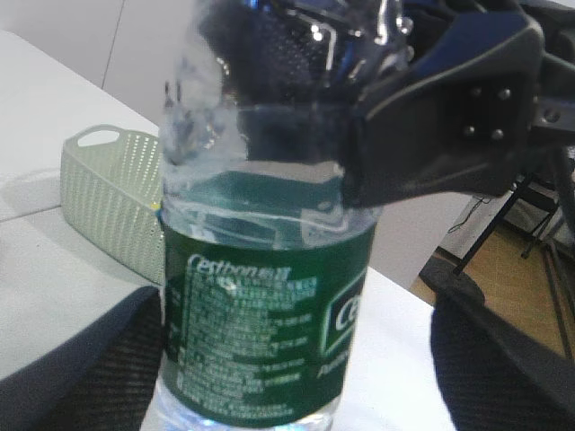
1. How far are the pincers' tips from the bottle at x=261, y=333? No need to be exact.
Roughly 3cm.
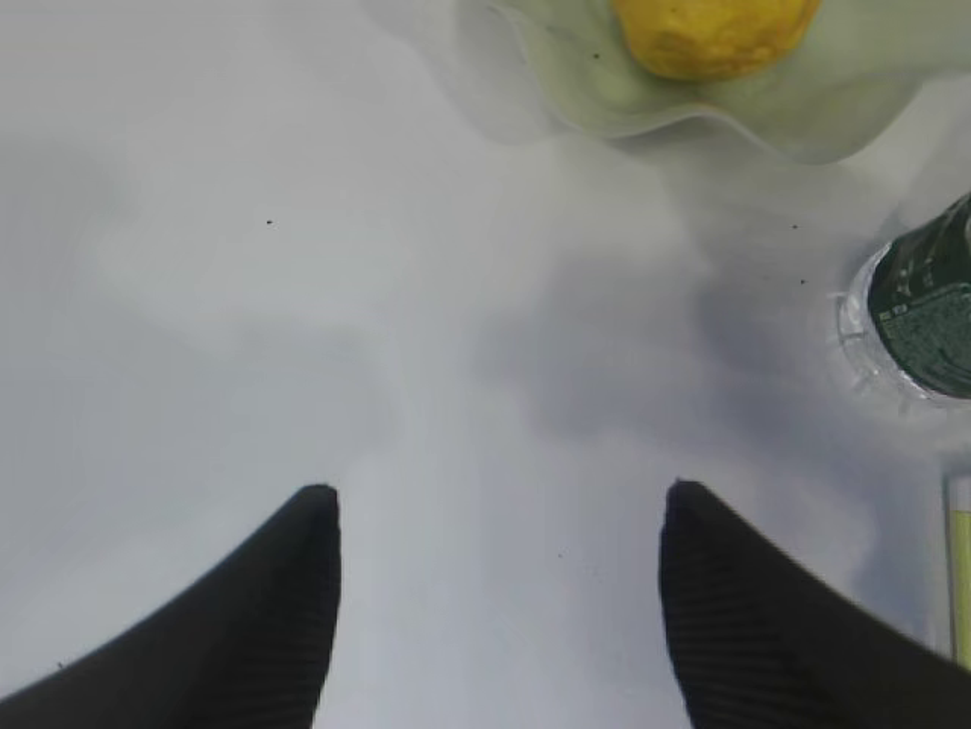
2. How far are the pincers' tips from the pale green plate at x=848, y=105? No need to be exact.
Roughly 21cm.
